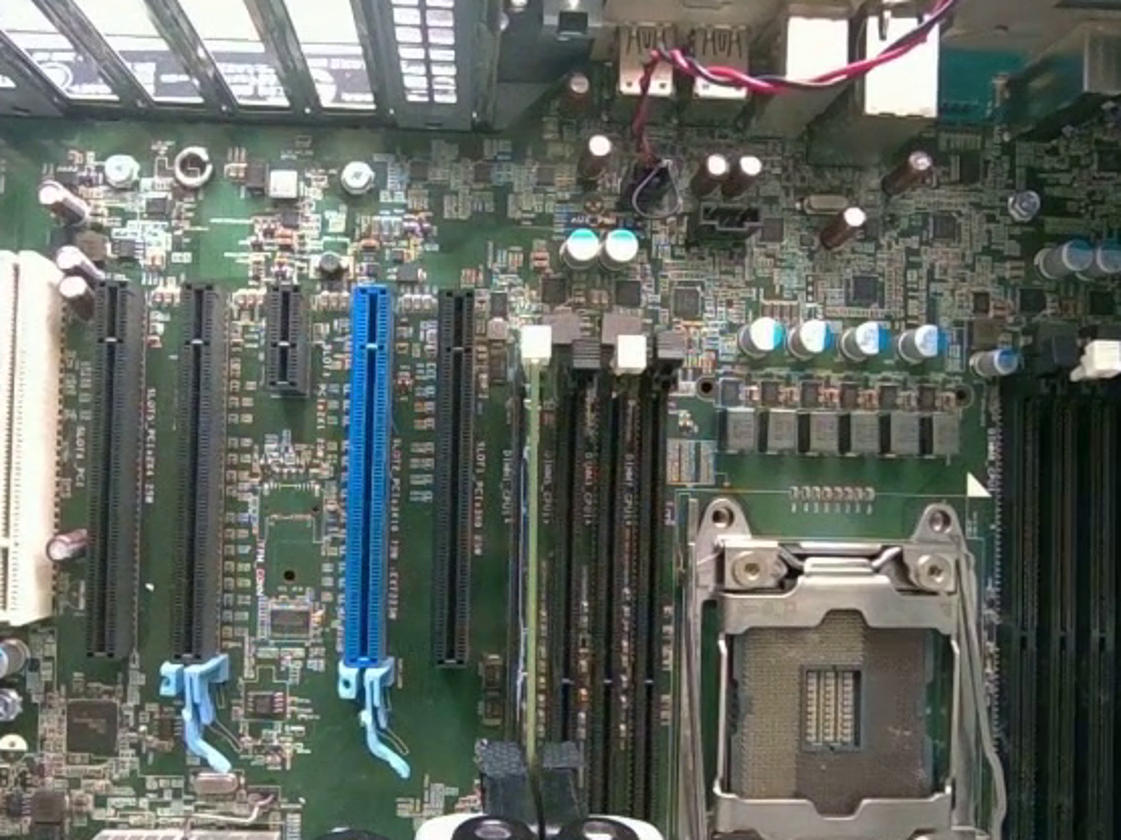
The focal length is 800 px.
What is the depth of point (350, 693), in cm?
18.7
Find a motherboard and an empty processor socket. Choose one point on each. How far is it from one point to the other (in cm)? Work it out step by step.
Motherboard: pixel (291, 523), depth ≈ 19.8 cm
Empty processor socket: pixel (833, 697), depth ≈ 19.9 cm
Difference in the image plane ≈ 14.3 cm
Depth difference = 19.9 - 19.8 = 0.1 cm
Distance = √(difference in the image plane² + depth difference²) = √(14.3² + 0.1²) = 14.3 cm
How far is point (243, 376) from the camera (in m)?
0.199
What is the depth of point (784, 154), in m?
0.204
